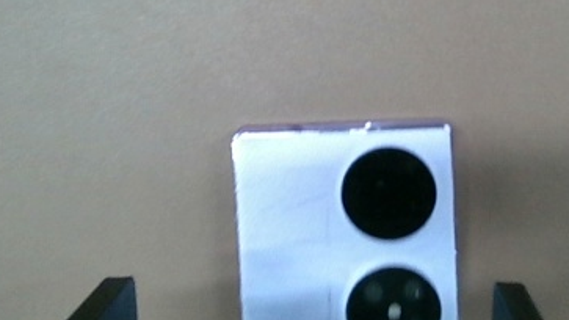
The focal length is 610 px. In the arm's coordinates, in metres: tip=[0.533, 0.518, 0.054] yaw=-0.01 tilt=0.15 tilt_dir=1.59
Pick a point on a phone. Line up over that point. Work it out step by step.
Phone: at (345, 248)
Spot straight below the gripper: (328, 255)
Offset right in the image ≈ 0.006 m
Offset up in the image ≈ 0.002 m
Image right, in the arm's axes = (cos(yaw), sin(yaw)) = (cos(-0.01), sin(-0.01)) = (1.000, -0.010)
Image up, in the arm's axes = (-sin(yaw), cos(yaw)) = (0.010, 1.000)
Move = offset right × image right + offset up × image up = 0.006 × (1.000, -0.010) + 0.002 × (0.010, 1.000) = (0.006, 0.002) m
Goal = tip + move = (0.533, 0.518) + (0.006, 0.002) = (0.539, 0.520) m
Distance to move = √(0.006² + 0.002²) = 0.006 m
Lined up before the move (within 0.02 m)? 0.006 < 0.02, so yes
